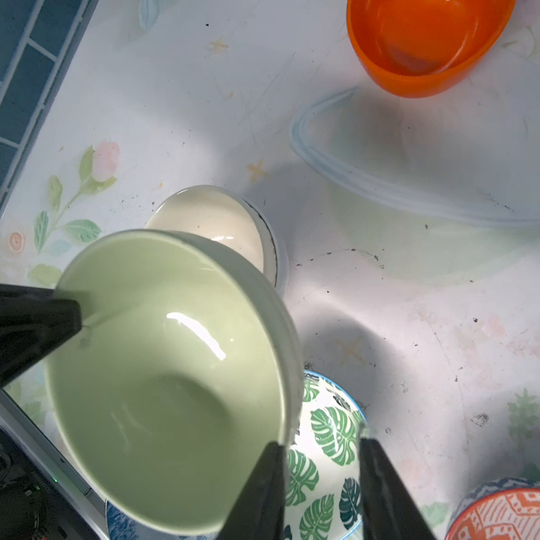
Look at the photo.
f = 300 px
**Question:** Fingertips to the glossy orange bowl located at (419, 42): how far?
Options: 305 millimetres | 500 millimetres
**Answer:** 305 millimetres

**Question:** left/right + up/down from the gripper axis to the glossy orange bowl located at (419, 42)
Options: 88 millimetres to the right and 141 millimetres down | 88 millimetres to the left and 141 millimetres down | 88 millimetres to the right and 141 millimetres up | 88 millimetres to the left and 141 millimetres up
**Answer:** 88 millimetres to the right and 141 millimetres up

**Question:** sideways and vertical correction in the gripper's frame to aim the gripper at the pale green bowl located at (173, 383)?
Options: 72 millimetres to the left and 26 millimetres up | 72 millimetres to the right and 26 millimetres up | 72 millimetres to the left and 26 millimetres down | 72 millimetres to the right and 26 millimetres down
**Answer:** 72 millimetres to the left and 26 millimetres down

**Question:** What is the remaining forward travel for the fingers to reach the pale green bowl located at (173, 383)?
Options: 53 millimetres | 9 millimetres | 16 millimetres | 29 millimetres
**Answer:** 53 millimetres

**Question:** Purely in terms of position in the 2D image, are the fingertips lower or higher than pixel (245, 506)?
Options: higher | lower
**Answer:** higher

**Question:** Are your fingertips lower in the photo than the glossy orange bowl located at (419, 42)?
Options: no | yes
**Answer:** yes

